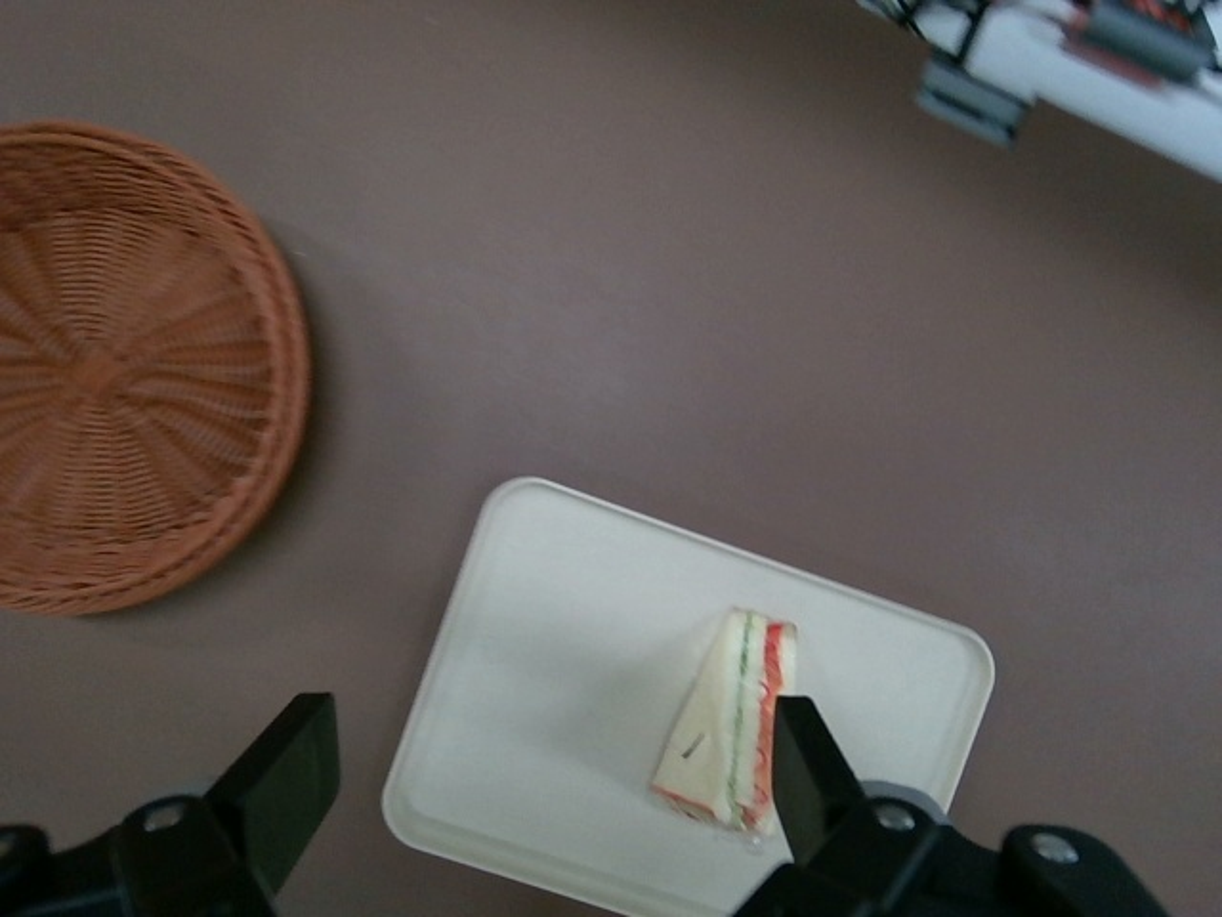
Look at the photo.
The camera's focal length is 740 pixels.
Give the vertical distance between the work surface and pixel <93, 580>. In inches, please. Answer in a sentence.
Pixel <93, 580> is 1.7 inches above the work surface.

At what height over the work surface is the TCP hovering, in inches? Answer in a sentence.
To bring its tips level with the work surface, the hand must descend 13.6 inches.

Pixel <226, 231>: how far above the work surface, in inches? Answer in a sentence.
Relative to the work surface, the height of pixel <226, 231> is 1.9 inches.

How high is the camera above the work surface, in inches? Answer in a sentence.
The camera is 20.0 inches above the work surface.

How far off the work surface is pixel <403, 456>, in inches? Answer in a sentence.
Relative to the work surface, the height of pixel <403, 456> is 0.0 inches.

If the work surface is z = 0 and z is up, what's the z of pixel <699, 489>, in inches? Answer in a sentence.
Relative to the work surface, the height of pixel <699, 489> is 0.0 inches.

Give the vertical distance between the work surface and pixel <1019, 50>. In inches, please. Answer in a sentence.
Measured up from the work surface, pixel <1019, 50> is at 3.9 inches.

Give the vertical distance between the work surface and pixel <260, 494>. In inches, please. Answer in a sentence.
Measured up from the work surface, pixel <260, 494> is at 2.2 inches.

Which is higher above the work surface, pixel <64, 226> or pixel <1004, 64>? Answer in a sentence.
The one that's higher is pixel <1004, 64>.

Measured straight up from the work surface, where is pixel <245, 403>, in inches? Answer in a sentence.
Pixel <245, 403> is 0.7 inches above the work surface.

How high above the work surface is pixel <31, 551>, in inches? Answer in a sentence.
Pixel <31, 551> is 1.0 inches above the work surface.

